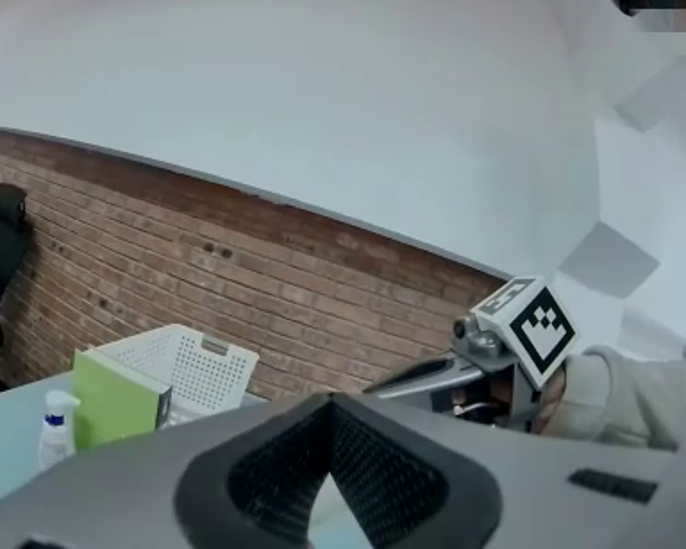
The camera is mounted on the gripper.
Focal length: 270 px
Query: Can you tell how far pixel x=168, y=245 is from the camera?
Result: Around 88.4 centimetres.
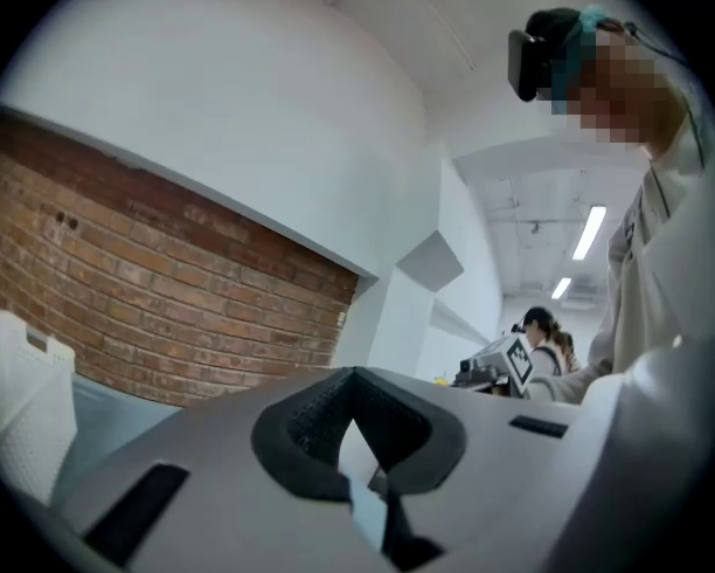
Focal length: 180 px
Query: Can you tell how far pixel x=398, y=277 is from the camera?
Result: Around 73.2 centimetres.
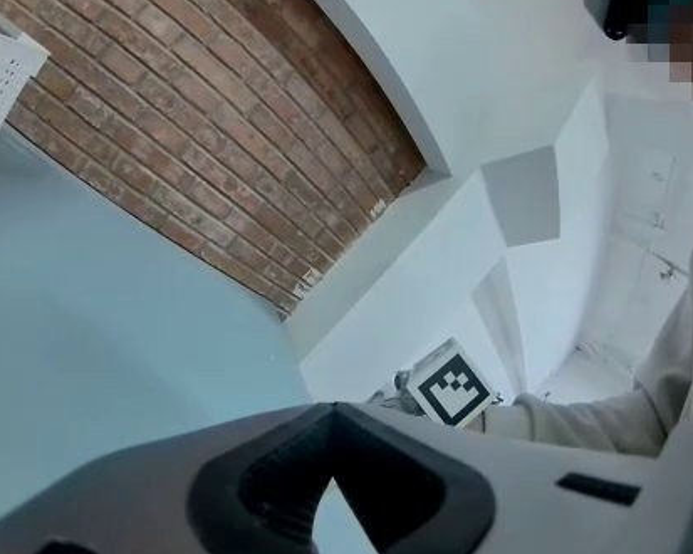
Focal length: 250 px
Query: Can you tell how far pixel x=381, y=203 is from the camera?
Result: Around 81.0 centimetres.
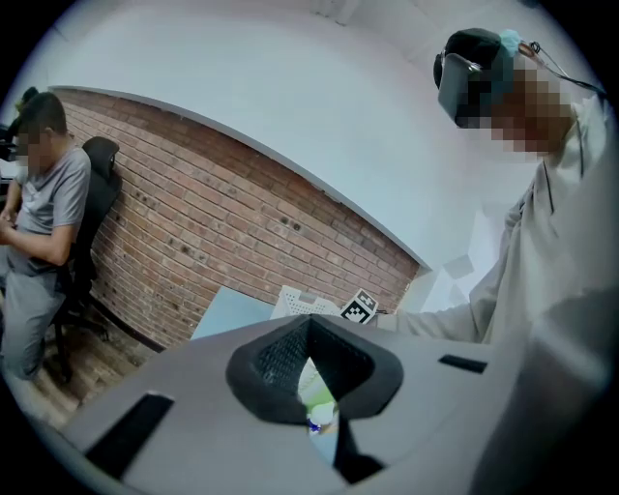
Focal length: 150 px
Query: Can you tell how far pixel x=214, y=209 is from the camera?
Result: Around 61.3 centimetres.
